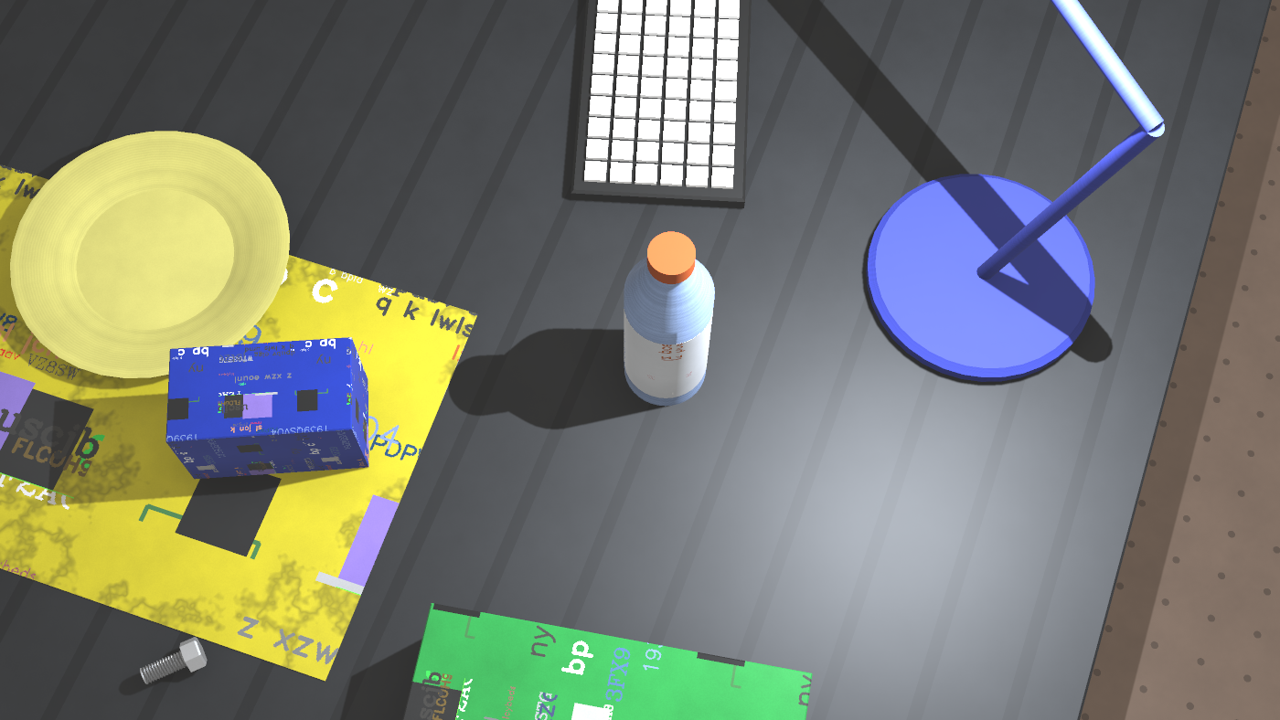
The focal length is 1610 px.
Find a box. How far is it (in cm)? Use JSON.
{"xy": [268, 407], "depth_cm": 106.0}
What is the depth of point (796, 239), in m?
1.199
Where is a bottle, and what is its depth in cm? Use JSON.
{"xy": [667, 322], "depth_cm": 102.3}
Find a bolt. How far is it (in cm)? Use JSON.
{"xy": [176, 661], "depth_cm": 105.7}
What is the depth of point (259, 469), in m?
1.111
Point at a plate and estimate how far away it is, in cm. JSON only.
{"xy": [149, 252], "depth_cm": 118.5}
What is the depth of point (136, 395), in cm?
114.5
